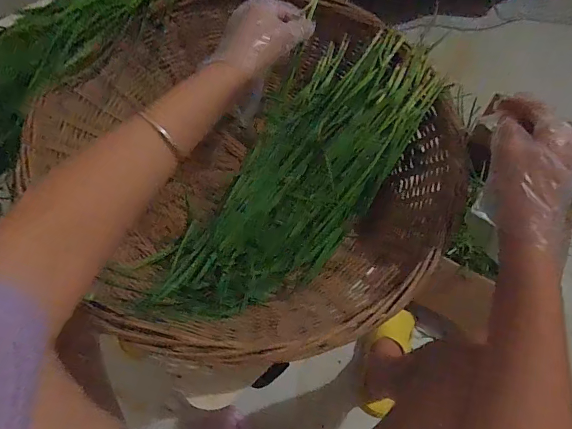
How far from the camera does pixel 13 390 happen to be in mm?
226

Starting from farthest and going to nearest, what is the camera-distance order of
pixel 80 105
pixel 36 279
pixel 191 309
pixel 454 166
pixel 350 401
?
pixel 350 401, pixel 80 105, pixel 454 166, pixel 191 309, pixel 36 279

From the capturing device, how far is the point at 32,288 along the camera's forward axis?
250 mm

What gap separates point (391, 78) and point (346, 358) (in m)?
0.60

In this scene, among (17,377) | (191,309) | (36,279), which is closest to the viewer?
(17,377)

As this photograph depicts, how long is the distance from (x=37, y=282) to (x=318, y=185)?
29.9cm

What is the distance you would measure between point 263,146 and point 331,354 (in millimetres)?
537

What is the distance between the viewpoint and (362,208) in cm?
45.8

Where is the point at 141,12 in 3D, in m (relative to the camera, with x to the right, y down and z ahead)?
(-0.192, -0.269, 0.499)

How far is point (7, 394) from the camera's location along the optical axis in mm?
222

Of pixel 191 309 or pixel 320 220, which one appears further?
pixel 320 220

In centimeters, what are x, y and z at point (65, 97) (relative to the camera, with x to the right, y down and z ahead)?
(-27.7, -14.6, 47.0)

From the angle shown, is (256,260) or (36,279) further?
(256,260)

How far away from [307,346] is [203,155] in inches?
11.10

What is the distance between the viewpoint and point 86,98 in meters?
0.49

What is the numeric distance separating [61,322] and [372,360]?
2.090ft

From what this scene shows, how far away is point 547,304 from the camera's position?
310 mm

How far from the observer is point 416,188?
1.503 feet

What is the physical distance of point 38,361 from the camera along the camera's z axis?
247 mm

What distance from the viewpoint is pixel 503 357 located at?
33.1cm

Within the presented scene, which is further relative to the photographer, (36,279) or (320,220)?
(320,220)

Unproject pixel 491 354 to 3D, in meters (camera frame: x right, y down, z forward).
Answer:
(0.187, 0.127, 0.340)

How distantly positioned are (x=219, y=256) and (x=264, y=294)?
0.07 m
